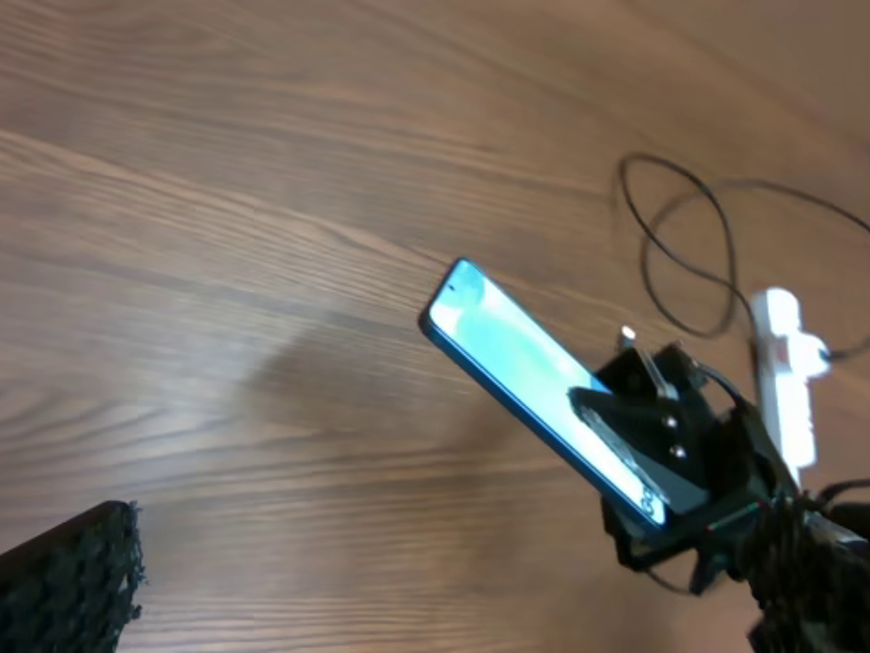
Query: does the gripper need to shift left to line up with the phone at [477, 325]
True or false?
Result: False.
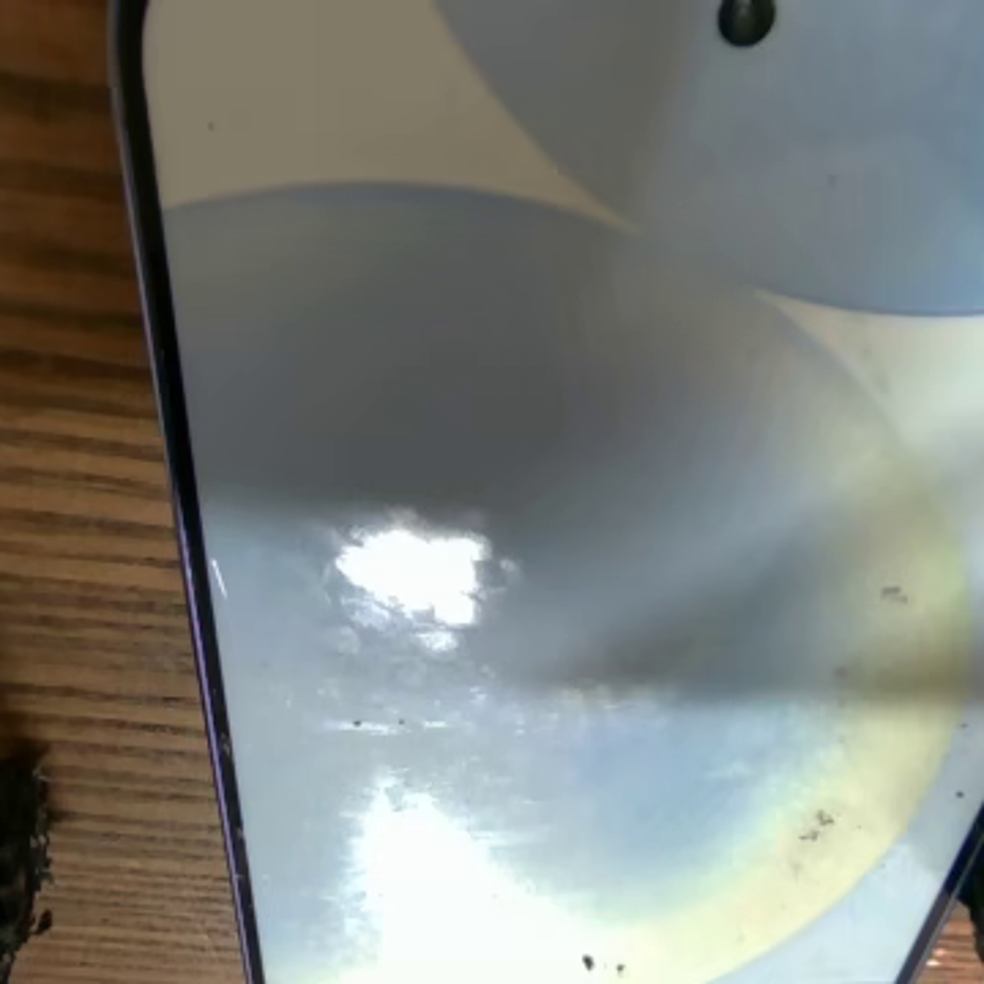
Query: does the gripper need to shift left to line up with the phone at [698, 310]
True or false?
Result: False.
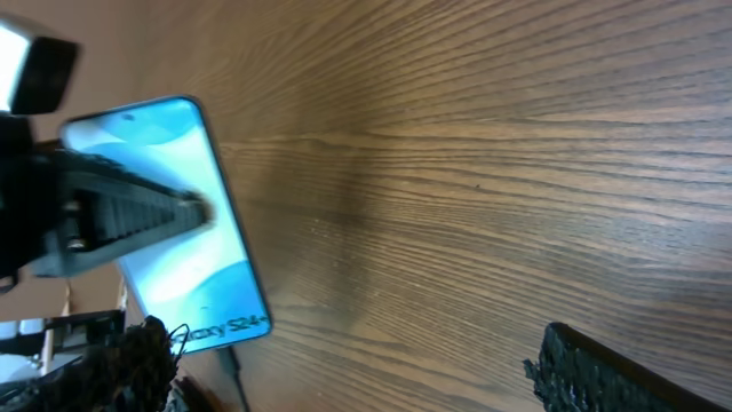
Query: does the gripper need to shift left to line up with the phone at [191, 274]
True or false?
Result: True.
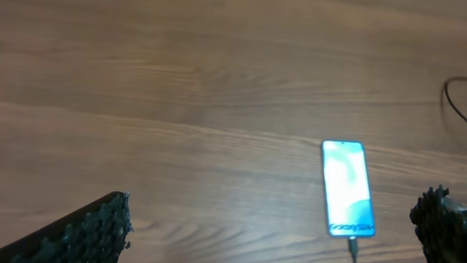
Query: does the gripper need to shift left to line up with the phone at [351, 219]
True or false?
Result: False.
